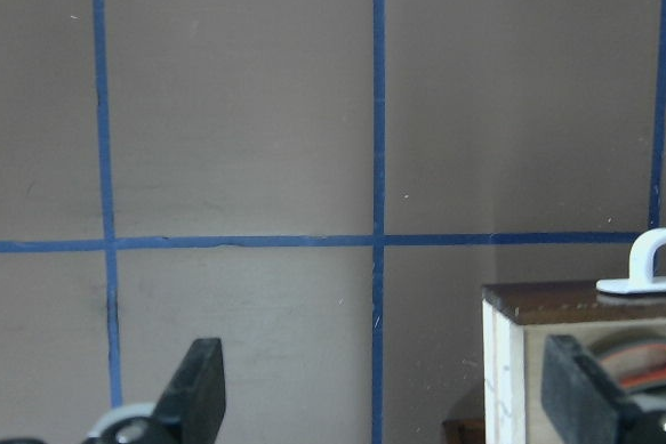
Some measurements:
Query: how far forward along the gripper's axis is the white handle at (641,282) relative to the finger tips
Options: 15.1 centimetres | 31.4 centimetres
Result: 15.1 centimetres
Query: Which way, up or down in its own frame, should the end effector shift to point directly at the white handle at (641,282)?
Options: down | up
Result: down
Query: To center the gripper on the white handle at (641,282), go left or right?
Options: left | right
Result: right
